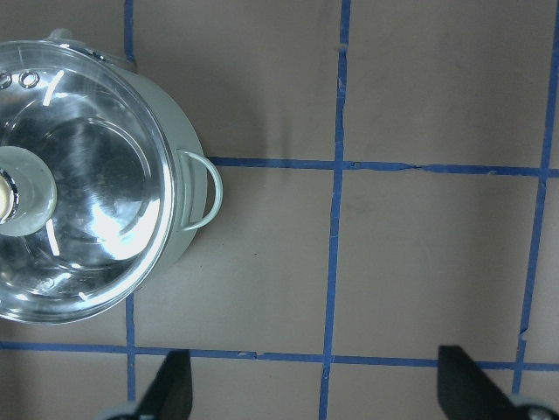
Query: the move, not forward, that aims the claw at the lid at (95, 201), in cm?
Result: left 21.1 centimetres / up 4.2 centimetres
Query: What is the forward (approach-axis) distance from the jaw tips to the lid at (95, 201), in cm?
Result: roughly 27.6 centimetres
